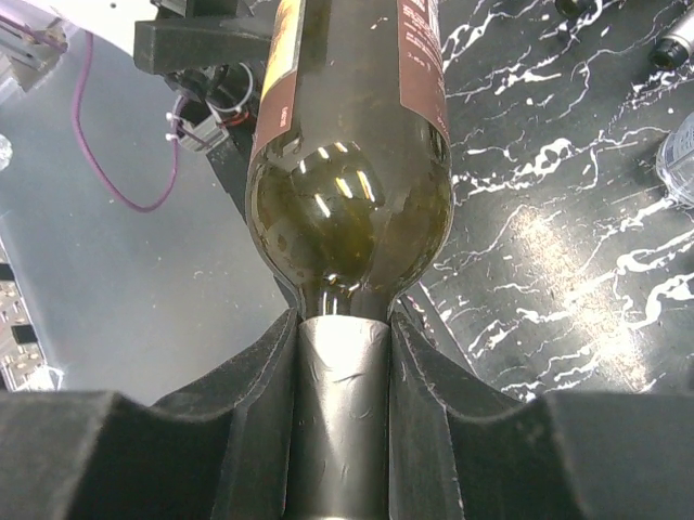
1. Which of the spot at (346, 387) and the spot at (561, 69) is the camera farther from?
spot at (561, 69)
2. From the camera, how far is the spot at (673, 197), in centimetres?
39.4
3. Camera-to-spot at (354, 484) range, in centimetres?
11.0
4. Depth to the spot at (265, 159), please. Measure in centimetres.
13.7
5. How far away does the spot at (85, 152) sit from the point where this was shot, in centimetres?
61.5
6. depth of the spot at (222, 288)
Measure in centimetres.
53.5
